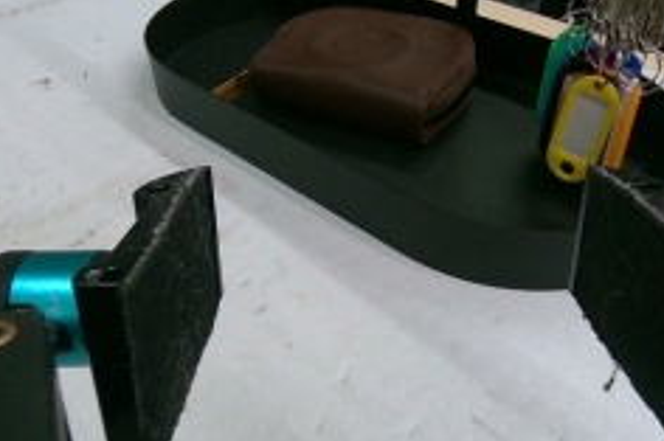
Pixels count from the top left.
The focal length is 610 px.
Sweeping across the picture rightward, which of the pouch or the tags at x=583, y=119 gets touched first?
the pouch
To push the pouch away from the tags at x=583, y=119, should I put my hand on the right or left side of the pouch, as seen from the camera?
right
